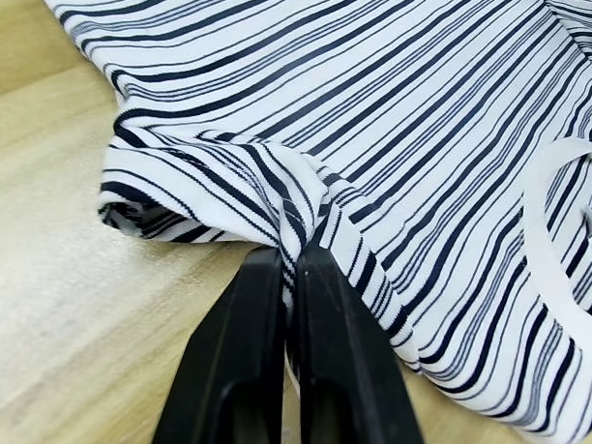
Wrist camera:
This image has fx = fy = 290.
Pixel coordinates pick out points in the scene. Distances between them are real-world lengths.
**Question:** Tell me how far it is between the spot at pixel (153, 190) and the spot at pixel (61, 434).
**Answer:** 7.4cm

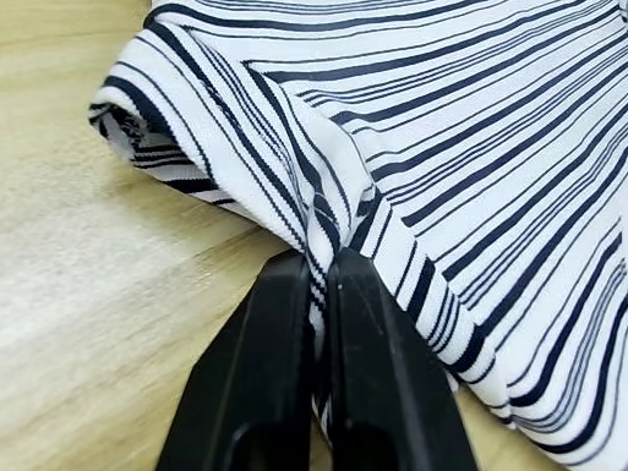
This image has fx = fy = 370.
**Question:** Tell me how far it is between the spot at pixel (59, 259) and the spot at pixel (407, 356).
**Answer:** 7.8cm

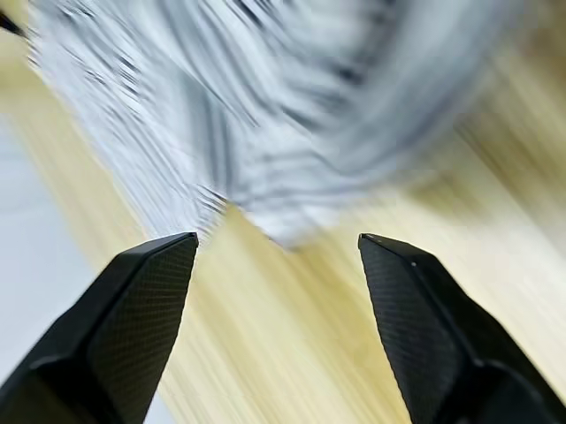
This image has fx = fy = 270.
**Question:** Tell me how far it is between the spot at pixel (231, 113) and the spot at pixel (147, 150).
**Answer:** 11.7cm

